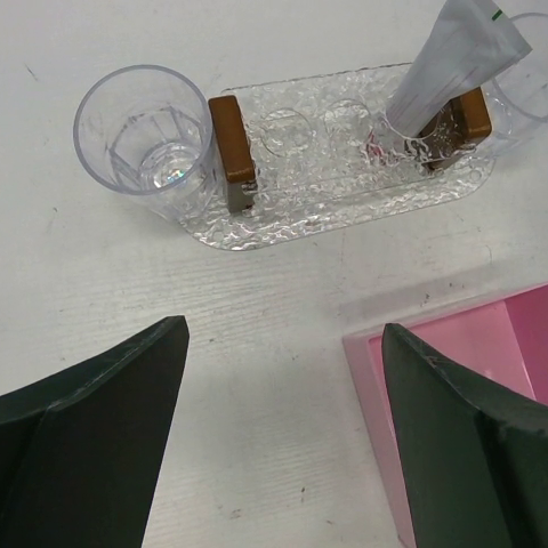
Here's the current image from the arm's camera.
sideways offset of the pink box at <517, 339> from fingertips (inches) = 7 right
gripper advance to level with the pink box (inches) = 5
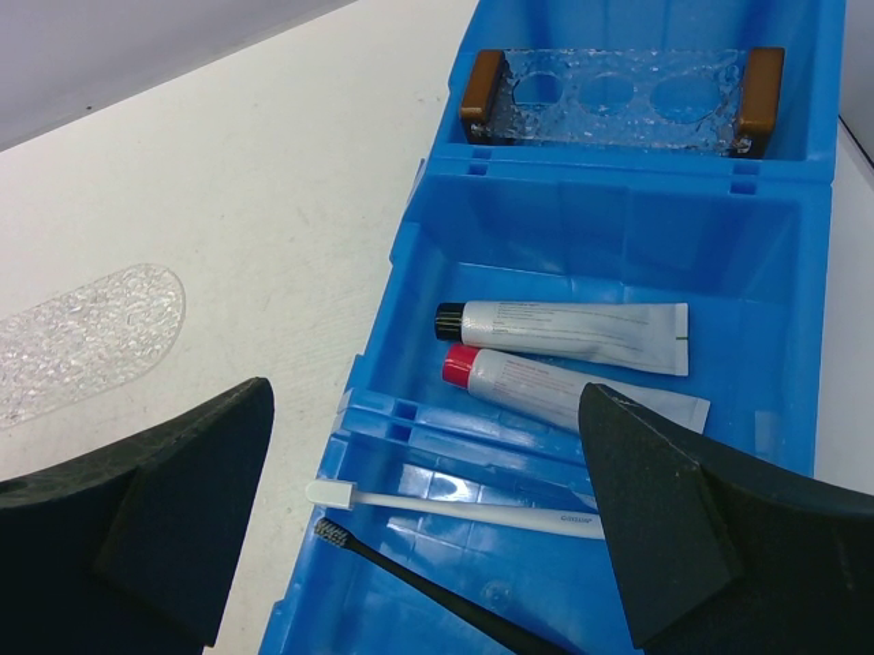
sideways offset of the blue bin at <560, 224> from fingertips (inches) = 3 right
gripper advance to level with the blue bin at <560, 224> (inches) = 7
